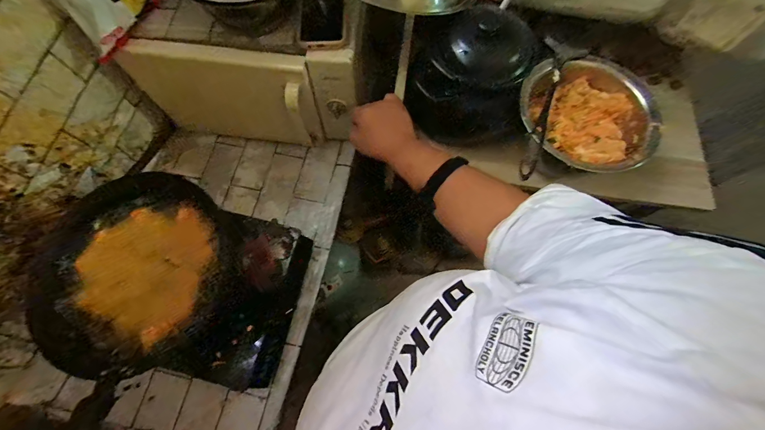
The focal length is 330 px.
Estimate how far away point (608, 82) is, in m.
0.51
